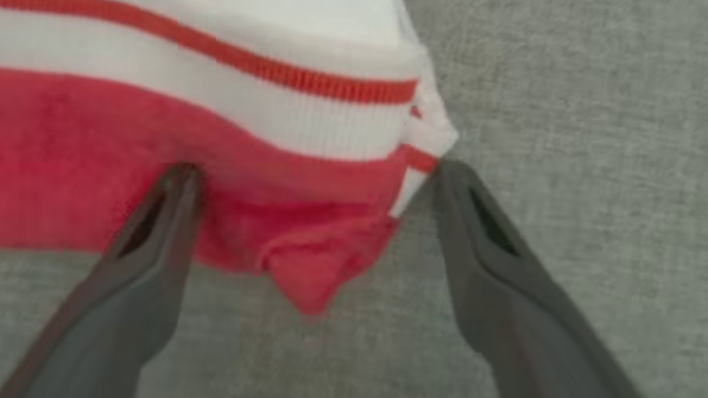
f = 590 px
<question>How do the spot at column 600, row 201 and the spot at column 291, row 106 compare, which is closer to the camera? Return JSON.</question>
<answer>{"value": "spot at column 291, row 106"}</answer>
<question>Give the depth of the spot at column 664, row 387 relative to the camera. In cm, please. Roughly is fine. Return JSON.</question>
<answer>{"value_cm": 11}</answer>
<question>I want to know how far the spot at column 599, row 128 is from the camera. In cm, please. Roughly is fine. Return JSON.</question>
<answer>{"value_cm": 11}</answer>
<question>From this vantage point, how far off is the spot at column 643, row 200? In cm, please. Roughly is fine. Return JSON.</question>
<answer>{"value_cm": 11}</answer>
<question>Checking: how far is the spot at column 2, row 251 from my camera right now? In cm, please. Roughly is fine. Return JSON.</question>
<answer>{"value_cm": 9}</answer>
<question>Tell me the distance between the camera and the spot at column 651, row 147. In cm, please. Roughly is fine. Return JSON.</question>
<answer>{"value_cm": 11}</answer>
